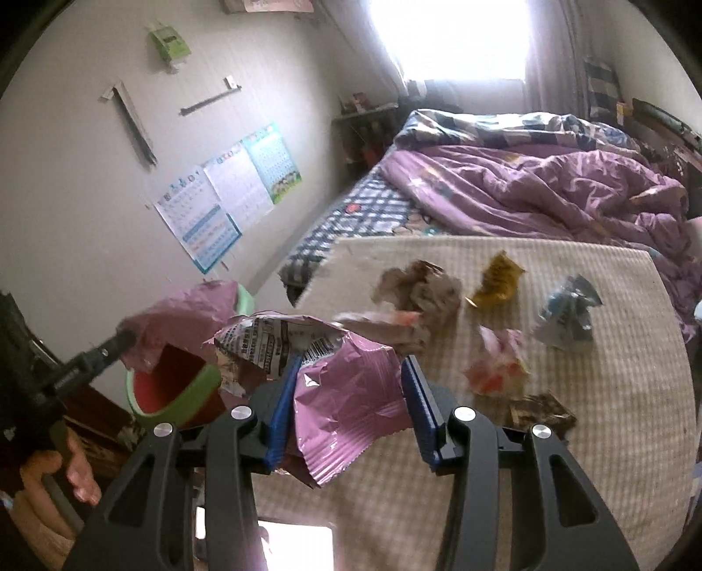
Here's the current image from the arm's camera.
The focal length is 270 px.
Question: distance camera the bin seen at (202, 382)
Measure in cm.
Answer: 22.9 cm

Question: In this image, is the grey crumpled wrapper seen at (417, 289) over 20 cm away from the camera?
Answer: yep

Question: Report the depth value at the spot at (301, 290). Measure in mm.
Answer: 1080 mm

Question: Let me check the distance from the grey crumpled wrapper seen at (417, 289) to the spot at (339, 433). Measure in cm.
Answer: 19.4 cm

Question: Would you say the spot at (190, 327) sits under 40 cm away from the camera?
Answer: yep

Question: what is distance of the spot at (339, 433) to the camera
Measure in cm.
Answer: 9.5 cm

